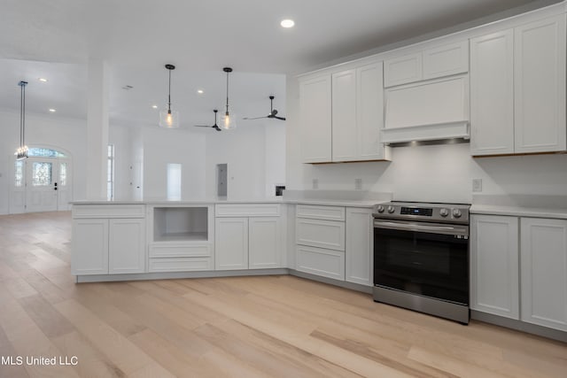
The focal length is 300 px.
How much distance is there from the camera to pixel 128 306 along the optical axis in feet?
8.80

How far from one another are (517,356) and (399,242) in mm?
1091

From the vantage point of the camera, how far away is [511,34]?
239 cm

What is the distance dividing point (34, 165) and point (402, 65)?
11.3 metres

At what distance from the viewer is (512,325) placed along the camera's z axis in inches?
92.0

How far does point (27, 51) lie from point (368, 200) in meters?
4.50

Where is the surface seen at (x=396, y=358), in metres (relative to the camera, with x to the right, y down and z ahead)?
(0.73, 1.10, 1.91)

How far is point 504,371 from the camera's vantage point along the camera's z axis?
1.80 meters

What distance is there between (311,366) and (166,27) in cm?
329

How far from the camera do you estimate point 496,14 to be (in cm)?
273

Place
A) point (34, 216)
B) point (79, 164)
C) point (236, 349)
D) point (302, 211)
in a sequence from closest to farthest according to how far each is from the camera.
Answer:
point (236, 349) → point (302, 211) → point (34, 216) → point (79, 164)

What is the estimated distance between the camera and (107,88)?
3.96 meters

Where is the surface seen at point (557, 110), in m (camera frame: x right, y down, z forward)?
(2.06, -0.59, 2.23)

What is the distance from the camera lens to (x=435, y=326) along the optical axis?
7.77 feet

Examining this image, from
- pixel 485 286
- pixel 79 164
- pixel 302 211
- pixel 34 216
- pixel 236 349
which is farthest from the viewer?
pixel 79 164

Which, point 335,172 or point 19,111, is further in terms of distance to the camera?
point 19,111

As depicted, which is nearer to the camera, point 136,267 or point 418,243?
point 418,243

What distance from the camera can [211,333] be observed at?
222cm

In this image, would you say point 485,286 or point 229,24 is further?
point 229,24

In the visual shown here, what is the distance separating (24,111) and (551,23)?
11.5 meters

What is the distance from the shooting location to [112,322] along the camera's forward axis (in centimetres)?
236

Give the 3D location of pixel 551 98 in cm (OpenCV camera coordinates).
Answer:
(203, -68, 225)

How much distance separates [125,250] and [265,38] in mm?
2845
